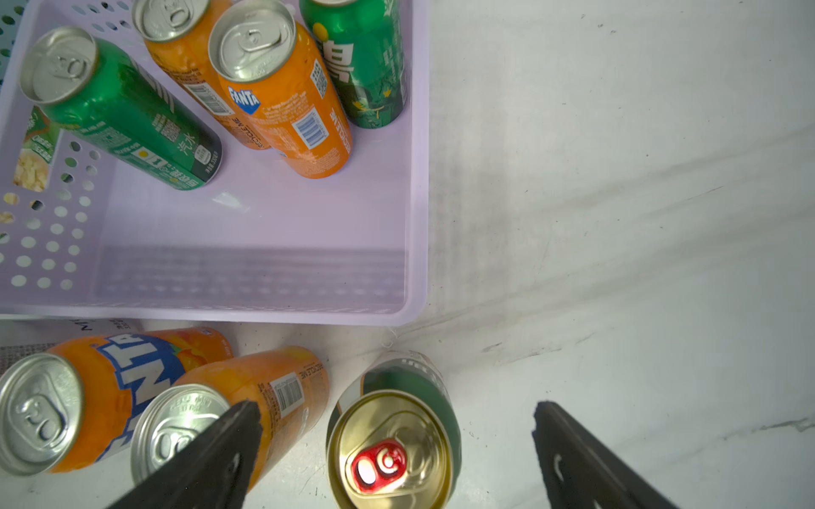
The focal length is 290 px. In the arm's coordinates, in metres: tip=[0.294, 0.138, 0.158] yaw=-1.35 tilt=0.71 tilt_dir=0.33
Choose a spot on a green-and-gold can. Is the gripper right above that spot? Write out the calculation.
Green-and-gold can: pixel (393, 449)
Spot straight below the gripper: (405, 394)
Gap right in the picture ≈ -0.005 m
Gap up in the picture ≈ -0.020 m
Picture right, in the arm's axes = (cos(yaw), sin(yaw)) = (cos(-1.35), sin(-1.35)) = (0.219, -0.976)
Picture up, in the arm's axes = (-sin(yaw), cos(yaw)) = (0.976, 0.219)
Move = gap right × picture right + gap up × picture up = -0.005 × (0.219, -0.976) + (-0.020) × (0.976, 0.219) = (-0.021, 0.000) m
New position = tip + move = (0.294, 0.138) + (-0.021, 0.000) = (0.273, 0.138) m
Distance to move = √((-0.021)² + 0.000²) = 0.021 m
Lined up (within 0.02 m)? 0.021 ≥ 0.02, so no
